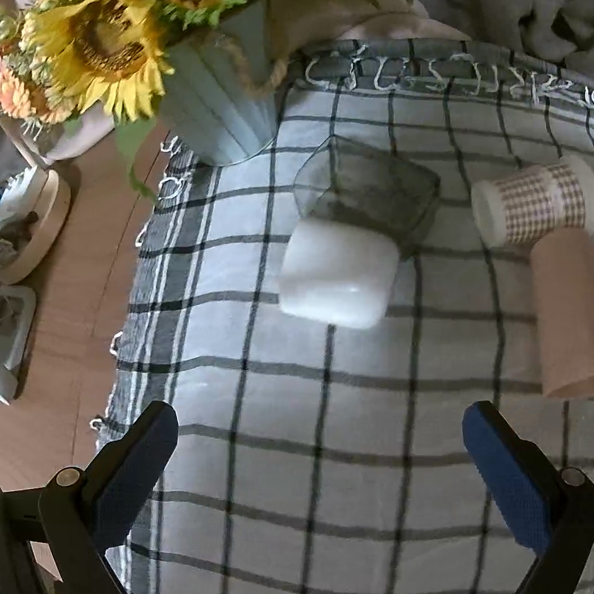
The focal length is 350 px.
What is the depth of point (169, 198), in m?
0.325
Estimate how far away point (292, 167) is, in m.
0.311
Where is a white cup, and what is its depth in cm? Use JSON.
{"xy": [338, 274], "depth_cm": 19.9}
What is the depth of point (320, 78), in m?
0.343
